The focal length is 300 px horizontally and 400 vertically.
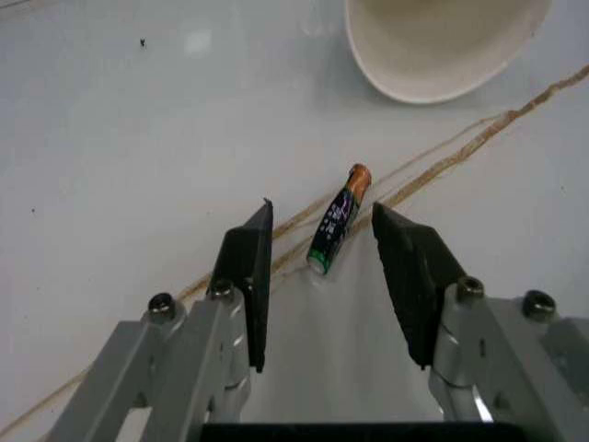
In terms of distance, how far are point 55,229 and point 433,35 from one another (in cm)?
21.8

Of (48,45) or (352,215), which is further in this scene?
(48,45)

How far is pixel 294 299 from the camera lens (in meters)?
0.13

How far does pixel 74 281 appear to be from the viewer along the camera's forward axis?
14.1cm

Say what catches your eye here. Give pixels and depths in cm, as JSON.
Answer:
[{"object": "small battery", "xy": [338, 219], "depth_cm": 13.0}]

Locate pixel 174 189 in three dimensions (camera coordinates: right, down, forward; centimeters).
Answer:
(-6.4, -1.4, 16.1)

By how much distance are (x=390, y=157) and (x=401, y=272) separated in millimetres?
62

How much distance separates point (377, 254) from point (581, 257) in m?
0.08

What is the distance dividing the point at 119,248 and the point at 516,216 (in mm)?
187

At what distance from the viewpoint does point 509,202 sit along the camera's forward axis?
0.448 ft

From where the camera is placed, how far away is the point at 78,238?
152 millimetres

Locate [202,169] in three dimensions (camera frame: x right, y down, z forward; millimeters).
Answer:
(-50, -22, 165)

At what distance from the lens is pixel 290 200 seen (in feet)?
0.49

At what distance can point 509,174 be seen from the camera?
143mm

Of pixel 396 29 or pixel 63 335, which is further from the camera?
pixel 396 29

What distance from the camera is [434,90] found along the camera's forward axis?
170 millimetres

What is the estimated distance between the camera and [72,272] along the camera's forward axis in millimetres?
143

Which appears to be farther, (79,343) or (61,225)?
(61,225)
